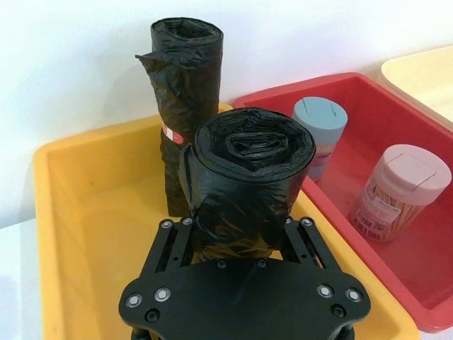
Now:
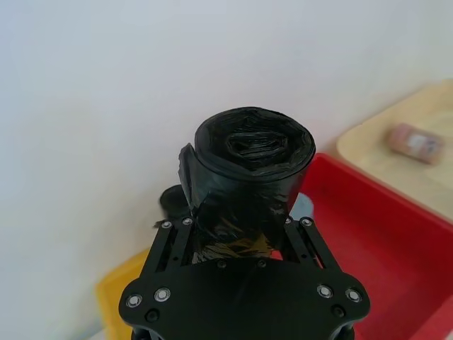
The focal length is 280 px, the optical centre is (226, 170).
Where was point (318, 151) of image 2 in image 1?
[356, 74]
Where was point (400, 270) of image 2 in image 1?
[425, 221]
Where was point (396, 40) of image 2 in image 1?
out of view
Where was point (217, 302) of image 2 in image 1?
on the gripper
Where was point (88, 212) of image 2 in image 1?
[49, 14]
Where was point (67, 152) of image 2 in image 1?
out of view
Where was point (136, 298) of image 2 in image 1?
on the gripper
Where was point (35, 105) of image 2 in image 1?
out of view
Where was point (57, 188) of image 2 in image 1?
out of view
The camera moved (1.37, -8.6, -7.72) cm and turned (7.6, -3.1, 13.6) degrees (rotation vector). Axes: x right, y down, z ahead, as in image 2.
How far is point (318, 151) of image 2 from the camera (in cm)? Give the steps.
Same point in image 1: (356, 74)
Lens distortion: small
With the camera's turn undone = (356, 74) rotated by (-7.6, 3.1, -13.6) degrees = (347, 83)
Shift in y = 83 - 151 = -68 px
Pixels from centre = 83 - 170 = -87 px
Depth = (focal length * move down - pixels from centre * move ahead) / shift = (280 * (-8.6) - (-87) * (-7.72)) / (-68) = (-2408 - 671.64) / (-68) = -3079.64 / (-68) = 45.3 cm
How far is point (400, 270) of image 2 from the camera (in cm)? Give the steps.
Same point in image 1: (425, 221)
Lens distortion: small
With the camera's turn undone = (425, 221) rotated by (-7.6, 3.1, -13.6) degrees = (465, 209)
Shift in x = 465 - 400 = 65 px
Pixels from centre = 465 - 226 = 239 px
Depth = (focal length * move right - pixels from centre * move ahead) / shift = (280 * 1.37 - 239 * (-7.72)) / 65 = (383.6 - (-1845.08)) / 65 = 2228.68 / 65 = 34.3 cm
